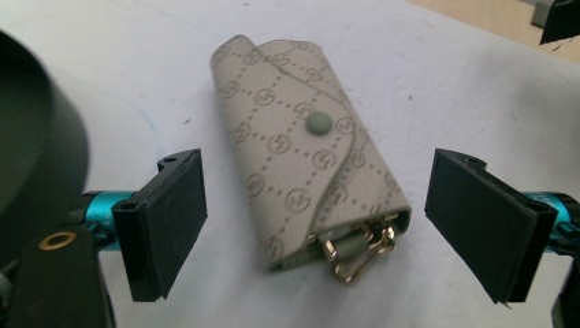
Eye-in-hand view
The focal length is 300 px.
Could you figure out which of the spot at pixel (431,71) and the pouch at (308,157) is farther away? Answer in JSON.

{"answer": "spot at pixel (431,71)"}

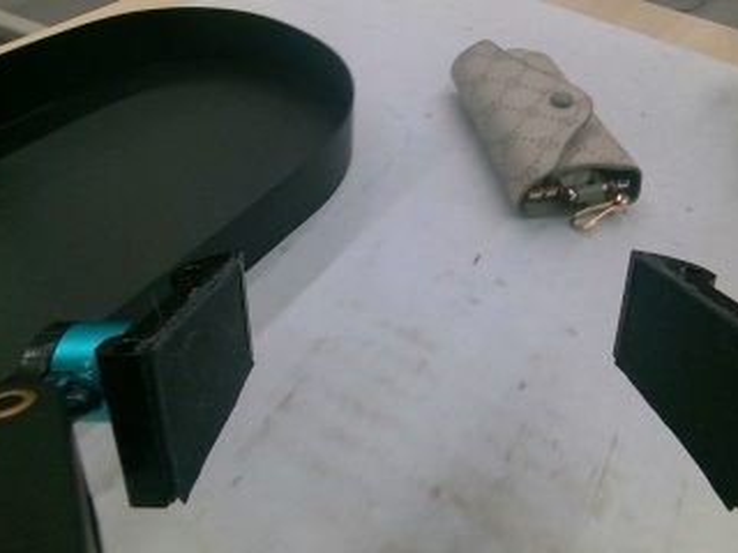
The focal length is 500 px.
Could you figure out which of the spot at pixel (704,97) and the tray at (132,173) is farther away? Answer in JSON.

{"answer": "spot at pixel (704,97)"}

